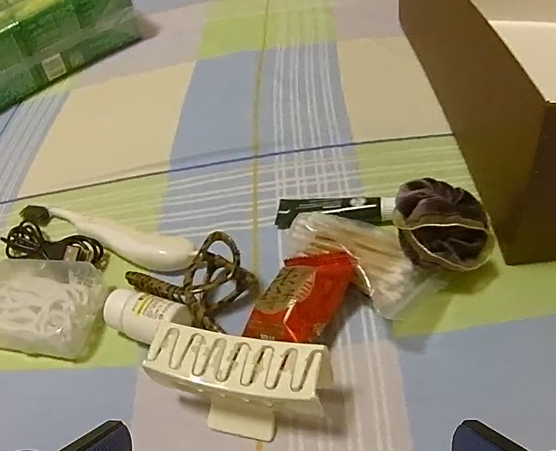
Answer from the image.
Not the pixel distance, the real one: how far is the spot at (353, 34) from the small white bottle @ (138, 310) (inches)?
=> The Euclidean distance from the spot at (353, 34) to the small white bottle @ (138, 310) measures 14.8 in.
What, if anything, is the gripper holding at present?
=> The gripper is not holding anything.
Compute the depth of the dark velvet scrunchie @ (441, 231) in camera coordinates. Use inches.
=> The dark velvet scrunchie @ (441, 231) has a depth from the camera of 10.3 in.
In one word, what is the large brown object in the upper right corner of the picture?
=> Box
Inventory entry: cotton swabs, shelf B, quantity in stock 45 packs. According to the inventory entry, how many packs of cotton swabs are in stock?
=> There are 45 packs of cotton swabs in stock.
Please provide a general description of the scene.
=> An assortment of small personal items is spread across a checked cloth in pale blue, green and cream. Among them are a cream hair clip, a red packet, a white bottle and some cables or cords.
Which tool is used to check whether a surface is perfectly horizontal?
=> A spirit level
